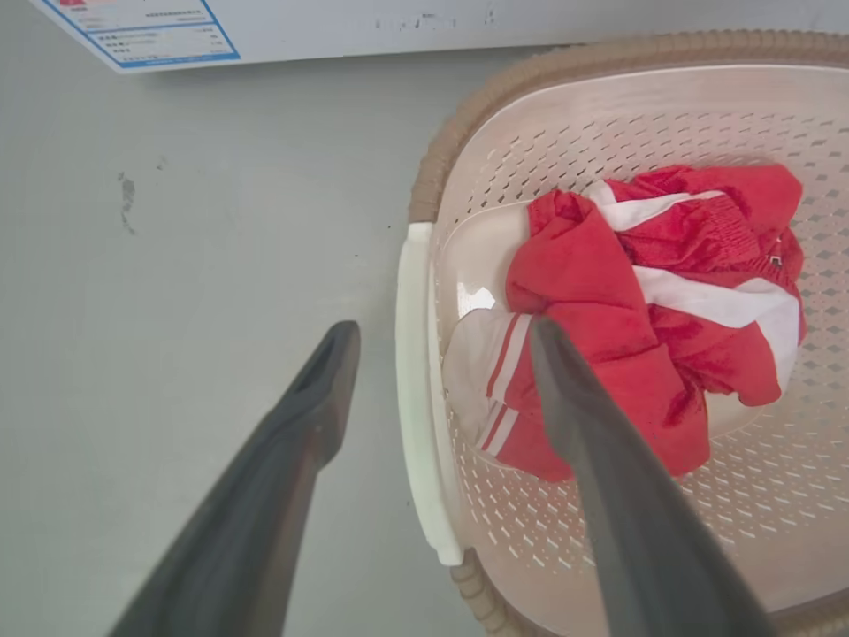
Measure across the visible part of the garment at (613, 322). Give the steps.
Actual size: about 22.0 cm
Edge pixels: (456, 327), (802, 318)
Apparent size = sqrt((802 - 456)^2 + (327 - 318)^2) = 346 px
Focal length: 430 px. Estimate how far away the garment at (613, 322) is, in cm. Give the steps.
Distance from the camera = focal length * actual size / apparent size = 430 * 22.0 / 346 = 27.3 cm
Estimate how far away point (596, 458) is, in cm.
6.8
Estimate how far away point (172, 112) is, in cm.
31.3
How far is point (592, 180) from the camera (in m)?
0.299
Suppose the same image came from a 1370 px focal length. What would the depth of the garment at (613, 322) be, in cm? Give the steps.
Distance from the camera = focal length * actual size / apparent size = 1370 * 22.0 / 346 = 87.1 cm
